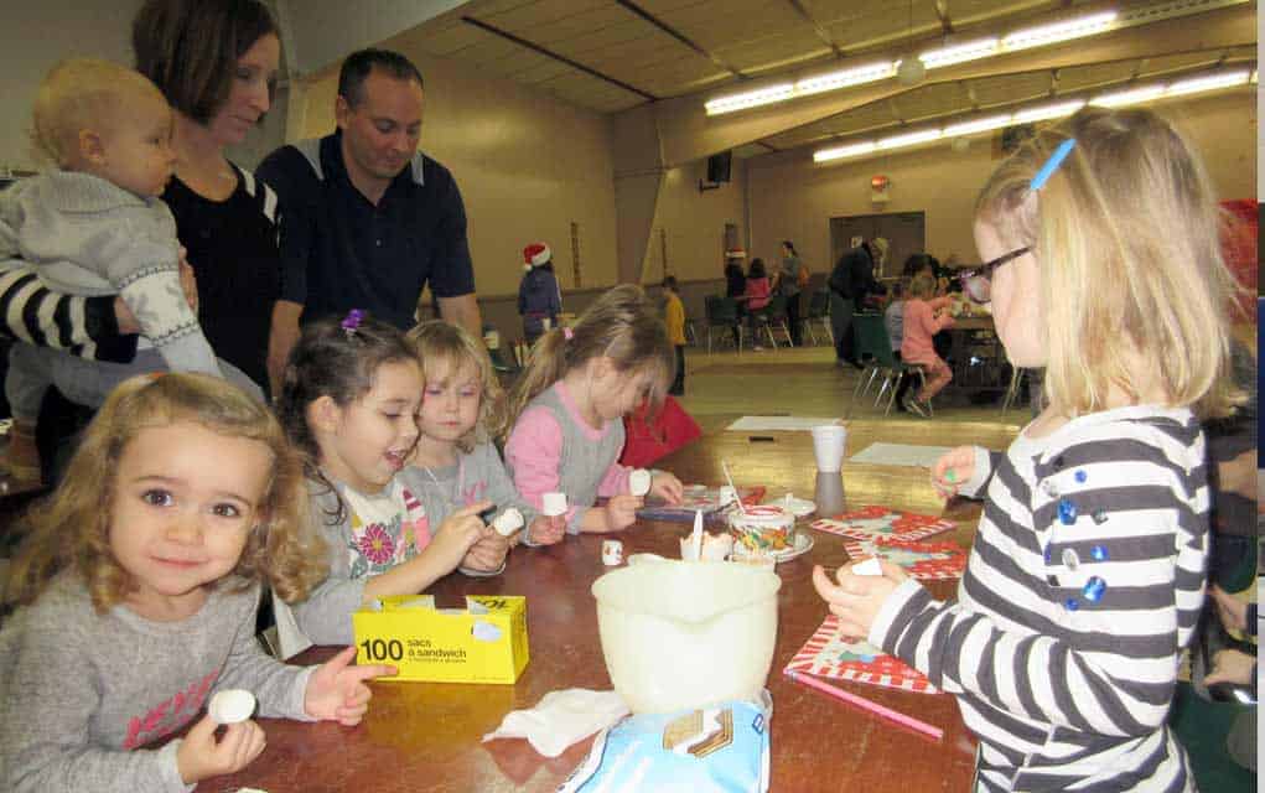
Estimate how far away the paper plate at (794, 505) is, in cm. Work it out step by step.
Edges: (772, 500), (814, 514)
Actual span ≈ 8.3 cm
Apparent span = √((814 - 772)² + (514 - 500)²) = 44 px
Focal length ≈ 830 px
Distance from the camera = focal length · actual span / apparent span = 830 · 8.3 / 44 = 156.6 cm
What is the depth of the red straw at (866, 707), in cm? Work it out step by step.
Edges: (786, 672), (944, 736)
Actual span ≈ 17.1 cm
Apparent span = √((944 - 786)² + (736 - 672)²) = 170 px
Distance from the camera = focal length · actual span / apparent span = 830 · 17.1 / 170 = 83.5 cm
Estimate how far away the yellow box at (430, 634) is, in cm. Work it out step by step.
Edges: (353, 637), (529, 640)
Actual span ≈ 19.6 cm
Apparent span = √((529 - 353)² + (640 - 637)²) = 176 px
Distance from the camera = focal length · actual span / apparent span = 830 · 19.6 / 176 = 92.4 cm
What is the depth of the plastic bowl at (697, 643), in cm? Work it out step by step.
Edges: (597, 632), (778, 632)
Actual span ≈ 16.0 cm
Apparent span = 778 - 597 = 181 px
Distance from the camera = focal length · actual span / apparent span = 830 · 16.0 / 181 = 73.4 cm
